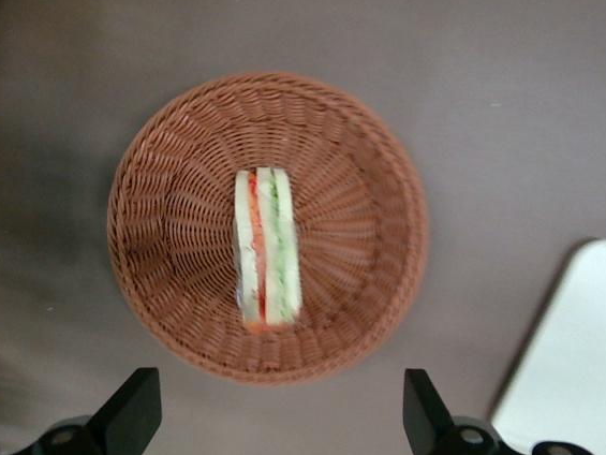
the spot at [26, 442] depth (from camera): 493 mm
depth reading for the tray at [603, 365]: 447 mm
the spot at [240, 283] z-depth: 343 mm
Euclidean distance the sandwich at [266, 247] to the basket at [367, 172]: 129 mm
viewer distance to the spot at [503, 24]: 389 mm
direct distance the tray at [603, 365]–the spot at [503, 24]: 380 mm
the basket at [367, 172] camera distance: 404 mm
